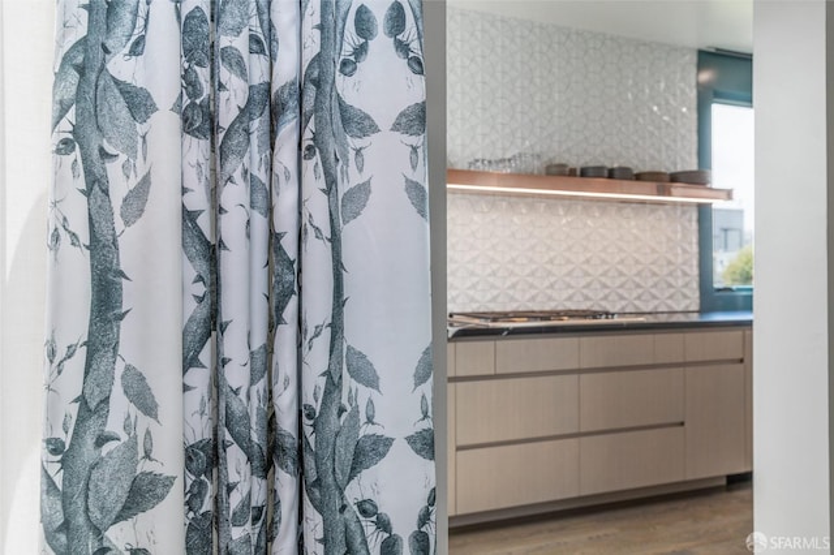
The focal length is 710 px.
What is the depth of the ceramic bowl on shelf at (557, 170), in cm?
375.4
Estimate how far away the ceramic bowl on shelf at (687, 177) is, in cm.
404.3
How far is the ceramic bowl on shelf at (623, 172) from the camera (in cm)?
387.9
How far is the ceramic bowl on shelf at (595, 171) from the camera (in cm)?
379.9
